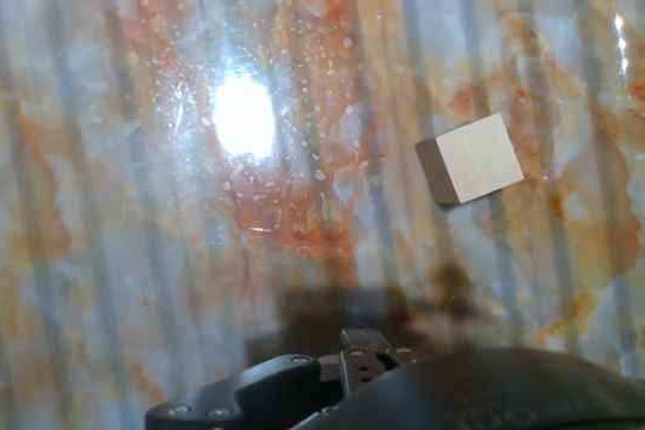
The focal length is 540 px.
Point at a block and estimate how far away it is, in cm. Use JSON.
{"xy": [468, 159], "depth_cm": 37.9}
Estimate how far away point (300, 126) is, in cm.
42.4
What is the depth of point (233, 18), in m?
0.42
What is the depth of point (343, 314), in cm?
43.1
